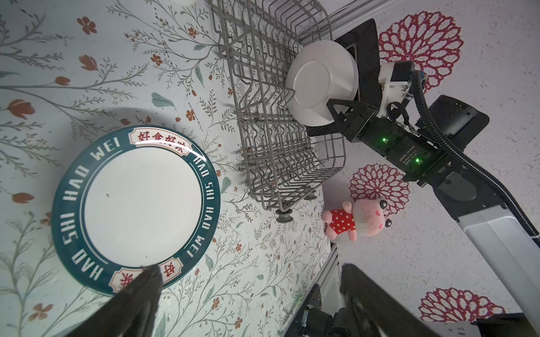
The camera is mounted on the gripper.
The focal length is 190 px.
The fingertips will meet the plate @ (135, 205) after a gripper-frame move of 141 mm to the left, 49 mm down and 115 mm forward.
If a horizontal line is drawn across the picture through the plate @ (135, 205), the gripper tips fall below it.
